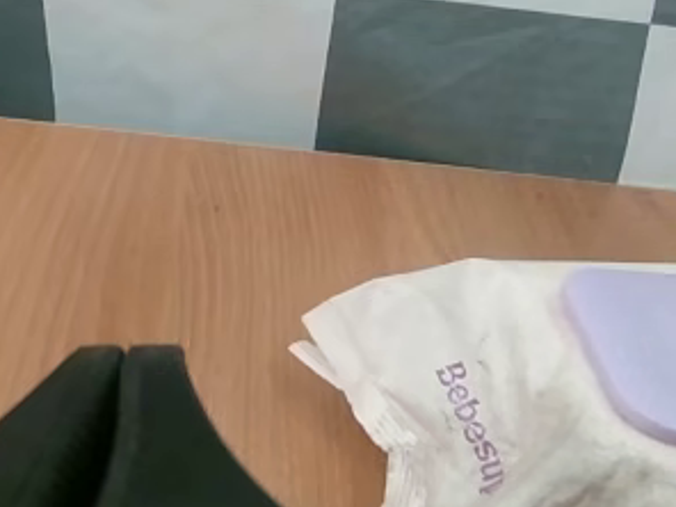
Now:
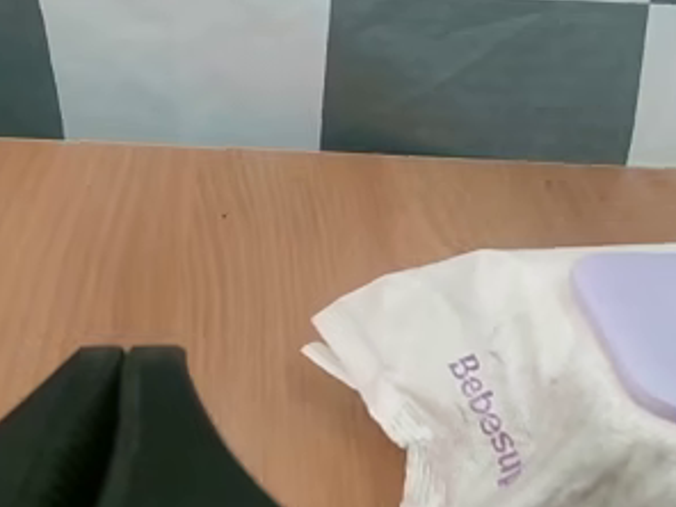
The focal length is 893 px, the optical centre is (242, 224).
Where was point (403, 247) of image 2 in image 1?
[392, 251]
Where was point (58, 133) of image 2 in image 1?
[50, 116]
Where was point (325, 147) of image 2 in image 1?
[319, 146]
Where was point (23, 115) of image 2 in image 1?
[17, 95]
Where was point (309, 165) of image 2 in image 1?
[303, 163]
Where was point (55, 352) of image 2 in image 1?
[42, 337]
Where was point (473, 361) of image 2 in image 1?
[461, 369]
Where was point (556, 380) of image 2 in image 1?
[542, 392]
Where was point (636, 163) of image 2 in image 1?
[626, 181]
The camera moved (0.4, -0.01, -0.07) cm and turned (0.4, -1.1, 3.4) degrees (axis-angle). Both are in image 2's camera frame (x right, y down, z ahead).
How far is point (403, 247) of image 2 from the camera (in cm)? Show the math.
Same point in image 1: (392, 251)
Lens distortion: small
With the camera's turn undone = (392, 251) rotated by (-0.4, 1.1, -3.4) degrees = (411, 248)
Shift in x = 411 - 403 = 8 px, too small to triangulate
Depth by eye ≈ 38.4 cm
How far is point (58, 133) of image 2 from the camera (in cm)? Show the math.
Same point in image 1: (50, 116)
Lens distortion: small
With the camera's turn undone = (50, 116) rotated by (-0.4, 1.1, -3.4) degrees = (62, 134)
Shift in x = 62 - 58 = 4 px, too small to triangulate
Depth by eye ≈ 47.6 cm
